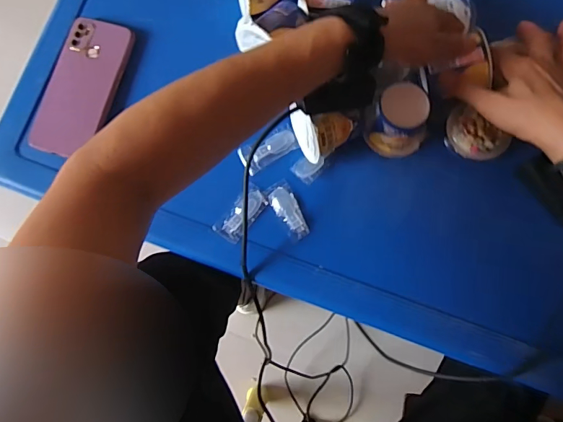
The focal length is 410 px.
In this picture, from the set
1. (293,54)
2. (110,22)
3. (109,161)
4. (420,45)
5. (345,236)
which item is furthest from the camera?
(110,22)

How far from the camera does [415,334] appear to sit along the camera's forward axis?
16.78 inches

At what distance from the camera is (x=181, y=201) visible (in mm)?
463

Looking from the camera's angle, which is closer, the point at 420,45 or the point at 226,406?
the point at 420,45

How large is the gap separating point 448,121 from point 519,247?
149 millimetres

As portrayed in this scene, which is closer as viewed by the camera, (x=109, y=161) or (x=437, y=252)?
(x=109, y=161)

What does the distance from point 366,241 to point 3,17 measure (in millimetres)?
1252

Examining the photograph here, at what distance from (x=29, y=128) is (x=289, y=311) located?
60.4 centimetres

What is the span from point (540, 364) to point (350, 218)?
235 mm

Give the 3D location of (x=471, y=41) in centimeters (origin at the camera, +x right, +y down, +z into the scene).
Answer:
(18.2, -16.2, 38.5)

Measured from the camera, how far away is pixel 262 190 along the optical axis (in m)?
0.45

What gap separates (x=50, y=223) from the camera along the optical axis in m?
0.25

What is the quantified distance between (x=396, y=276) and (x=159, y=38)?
422 millimetres

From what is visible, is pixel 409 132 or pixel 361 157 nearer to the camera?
pixel 409 132

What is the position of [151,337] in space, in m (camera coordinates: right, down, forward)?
(-0.155, 0.150, 0.488)

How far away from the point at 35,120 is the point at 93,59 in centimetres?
9.9

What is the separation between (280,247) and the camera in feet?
1.45

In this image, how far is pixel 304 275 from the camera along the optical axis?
43.5 centimetres

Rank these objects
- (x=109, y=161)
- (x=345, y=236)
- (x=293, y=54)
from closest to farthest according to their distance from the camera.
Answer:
1. (x=109, y=161)
2. (x=293, y=54)
3. (x=345, y=236)

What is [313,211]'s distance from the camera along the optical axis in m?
0.44

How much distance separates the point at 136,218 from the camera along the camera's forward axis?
0.28m

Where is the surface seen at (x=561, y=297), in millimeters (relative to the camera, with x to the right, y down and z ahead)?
(271, 84, 389)

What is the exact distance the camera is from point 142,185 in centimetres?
27.0
